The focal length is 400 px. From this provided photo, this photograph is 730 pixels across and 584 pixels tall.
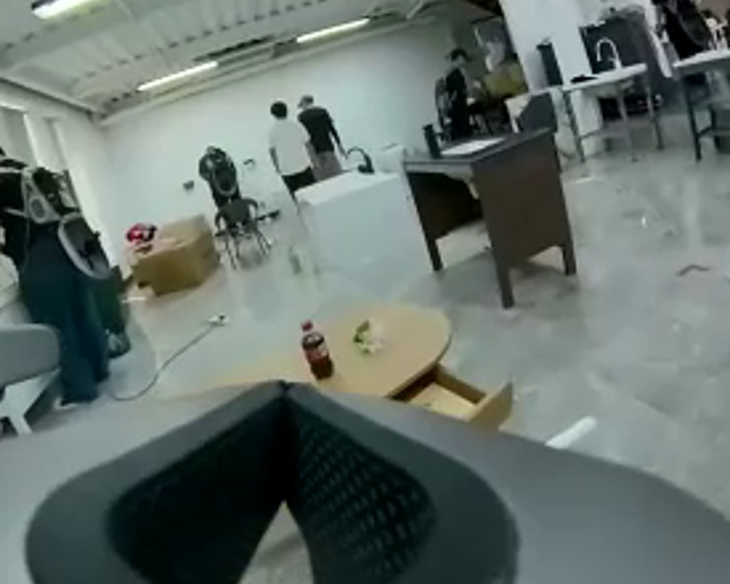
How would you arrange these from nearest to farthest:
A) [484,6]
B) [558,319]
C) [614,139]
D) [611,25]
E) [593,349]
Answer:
[593,349] < [558,319] < [611,25] < [614,139] < [484,6]

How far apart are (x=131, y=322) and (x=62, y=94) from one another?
120.92 inches

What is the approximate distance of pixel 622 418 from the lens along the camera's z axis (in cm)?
122.3

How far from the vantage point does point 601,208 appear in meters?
2.675

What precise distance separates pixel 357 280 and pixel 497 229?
52.34 inches

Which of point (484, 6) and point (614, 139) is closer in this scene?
point (614, 139)

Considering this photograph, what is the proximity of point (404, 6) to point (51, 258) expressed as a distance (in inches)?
200.94

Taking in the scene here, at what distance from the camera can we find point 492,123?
4.731m

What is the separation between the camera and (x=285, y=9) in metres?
4.016

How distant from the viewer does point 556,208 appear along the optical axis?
1924 mm

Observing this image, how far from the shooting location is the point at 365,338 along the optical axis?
3.759ft

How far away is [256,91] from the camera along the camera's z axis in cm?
447.7

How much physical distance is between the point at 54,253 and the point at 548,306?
265.9 centimetres

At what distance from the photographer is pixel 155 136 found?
437.1cm

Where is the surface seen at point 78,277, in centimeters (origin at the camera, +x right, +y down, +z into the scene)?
(-167.7, -1.1, 202.5)

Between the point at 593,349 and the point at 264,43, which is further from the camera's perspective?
the point at 264,43

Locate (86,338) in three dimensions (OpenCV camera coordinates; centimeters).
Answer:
(-170.1, 37.1, 217.8)

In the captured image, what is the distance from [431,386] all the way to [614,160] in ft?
11.744

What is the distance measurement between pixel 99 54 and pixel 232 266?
2998 mm

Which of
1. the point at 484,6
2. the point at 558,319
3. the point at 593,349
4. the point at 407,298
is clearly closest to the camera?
the point at 593,349

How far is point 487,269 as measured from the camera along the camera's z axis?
2483mm

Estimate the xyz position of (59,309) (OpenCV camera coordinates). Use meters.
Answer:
(-1.773, 0.190, 1.992)

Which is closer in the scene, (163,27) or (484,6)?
(163,27)
